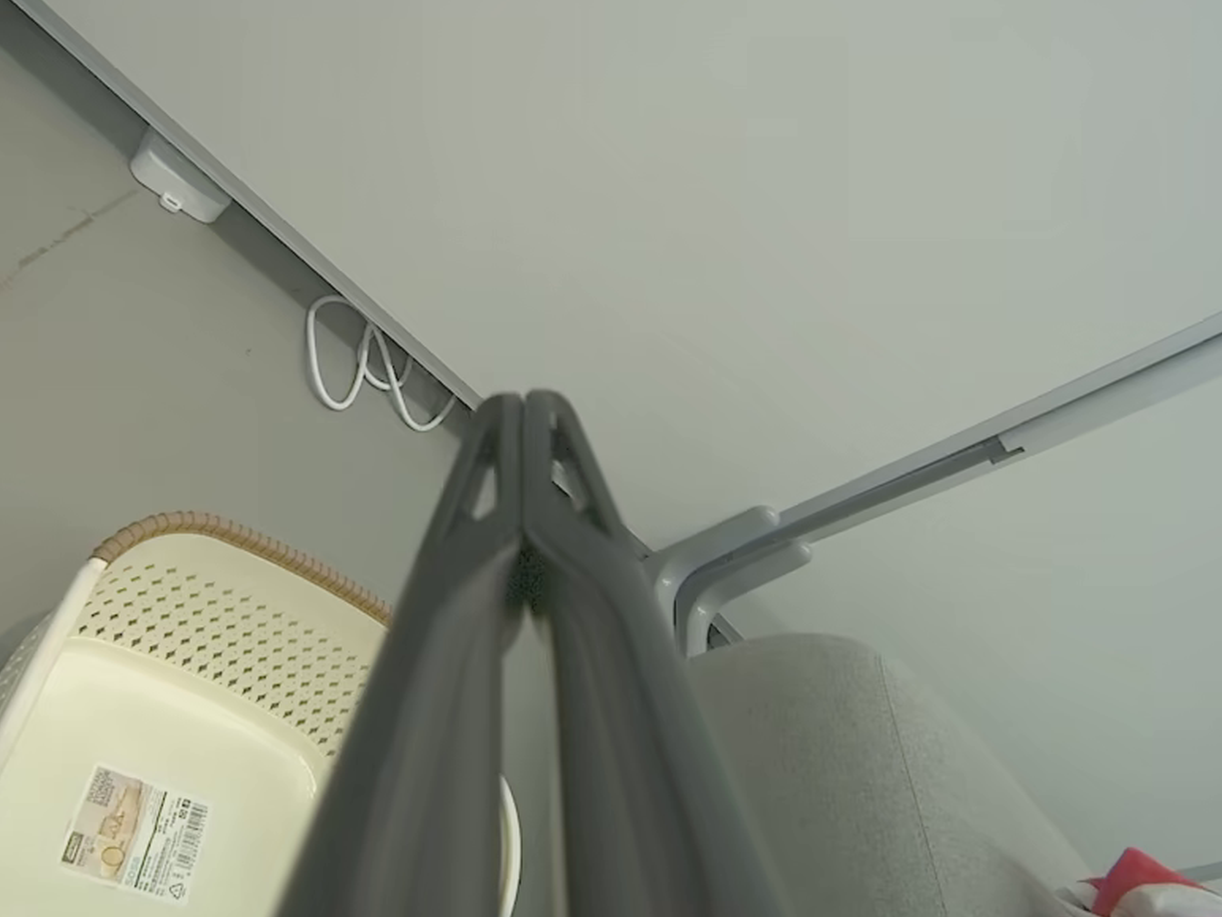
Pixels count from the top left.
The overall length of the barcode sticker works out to 7.9 cm.
